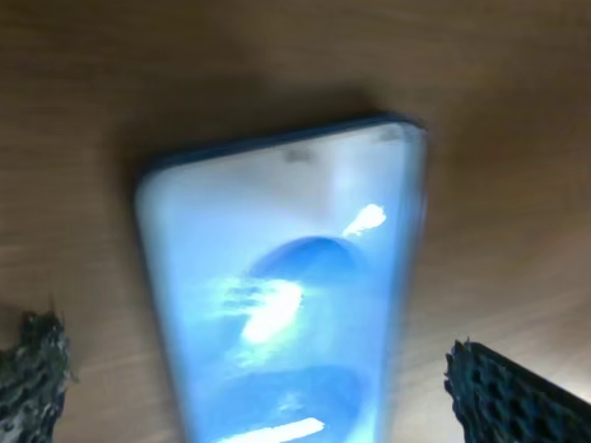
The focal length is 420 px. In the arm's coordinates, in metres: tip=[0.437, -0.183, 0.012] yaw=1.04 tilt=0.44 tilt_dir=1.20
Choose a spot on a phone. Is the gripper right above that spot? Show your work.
Phone: at (280, 215)
Going straight down, the gripper lands at: (223, 301)
Error right in the picture ≈ 0.017 m
Error up in the picture ≈ 0.024 m
Picture right, in the arm's axes = (cos(yaw), sin(yaw)) = (cos(1.04), sin(1.04)) = (0.506, 0.862)
Picture up, in the arm's axes = (-sin(yaw), cos(yaw)) = (-0.862, 0.506)
Move = error right × picture right + error up × picture up = 0.017 × (0.506, 0.862) + 0.024 × (-0.862, 0.506) = (-0.012, 0.027) m
Goal = tip + move = (0.437, -0.183) + (-0.012, 0.027) = (0.425, -0.156) m
Distance to move = √((-0.012)² + 0.027²) = 0.030 m
Lined up (within 0.02 m)? 0.030 ≥ 0.02, so no
